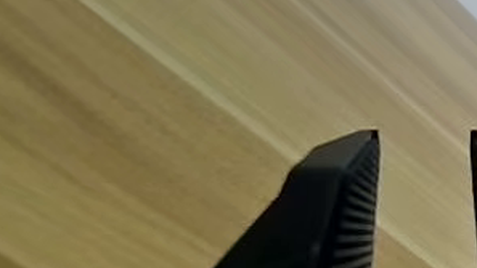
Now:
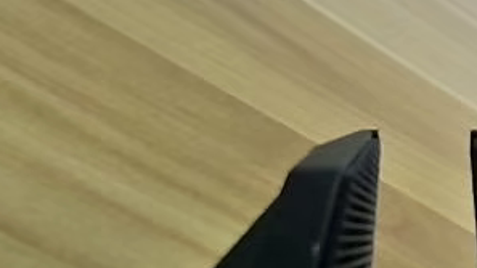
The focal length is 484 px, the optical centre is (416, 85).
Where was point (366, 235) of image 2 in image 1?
on the gripper
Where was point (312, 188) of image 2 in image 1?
on the gripper
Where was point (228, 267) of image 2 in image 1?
on the gripper
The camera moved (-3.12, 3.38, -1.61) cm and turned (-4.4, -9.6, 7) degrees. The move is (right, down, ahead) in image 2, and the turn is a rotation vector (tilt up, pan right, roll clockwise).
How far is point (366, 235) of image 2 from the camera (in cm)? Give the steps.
Match in image 1: it moves with the camera, so can't triangulate
Estimated depth ≈ 7.9 cm
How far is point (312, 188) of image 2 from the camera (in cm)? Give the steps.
Match in image 1: it moves with the camera, so can't triangulate
Estimated depth ≈ 7.2 cm
